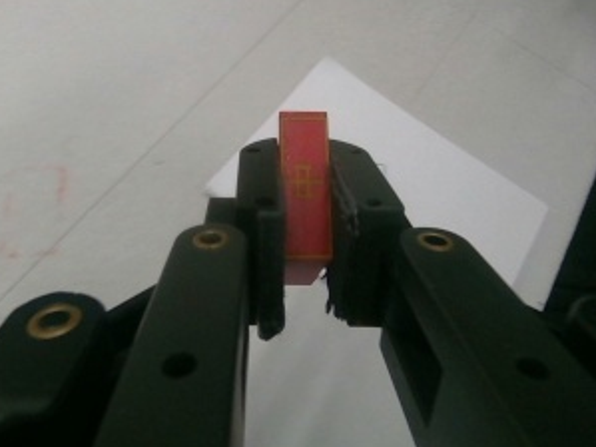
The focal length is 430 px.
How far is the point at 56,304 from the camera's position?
0.064 meters

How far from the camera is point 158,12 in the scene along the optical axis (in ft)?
0.797

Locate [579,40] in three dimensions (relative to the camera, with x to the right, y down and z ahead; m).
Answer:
(0.187, -0.122, 0.299)

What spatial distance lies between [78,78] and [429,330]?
0.221 metres

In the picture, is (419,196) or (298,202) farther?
(419,196)

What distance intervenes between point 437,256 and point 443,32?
0.247 meters

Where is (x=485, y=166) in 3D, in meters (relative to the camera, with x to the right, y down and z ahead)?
(0.102, -0.031, 0.243)

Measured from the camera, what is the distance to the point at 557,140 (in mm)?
261

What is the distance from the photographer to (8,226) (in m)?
0.183

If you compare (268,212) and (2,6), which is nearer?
(268,212)

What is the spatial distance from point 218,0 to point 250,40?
0.116 ft

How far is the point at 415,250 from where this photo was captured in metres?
0.078

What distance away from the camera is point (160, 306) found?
0.062 meters

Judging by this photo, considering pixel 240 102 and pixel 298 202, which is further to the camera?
pixel 240 102

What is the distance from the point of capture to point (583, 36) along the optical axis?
301mm

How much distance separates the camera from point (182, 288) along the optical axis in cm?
6.6

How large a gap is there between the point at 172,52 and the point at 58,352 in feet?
0.703

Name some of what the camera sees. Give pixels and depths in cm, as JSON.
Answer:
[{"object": "sheet", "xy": [445, 192], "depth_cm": 23.1}]
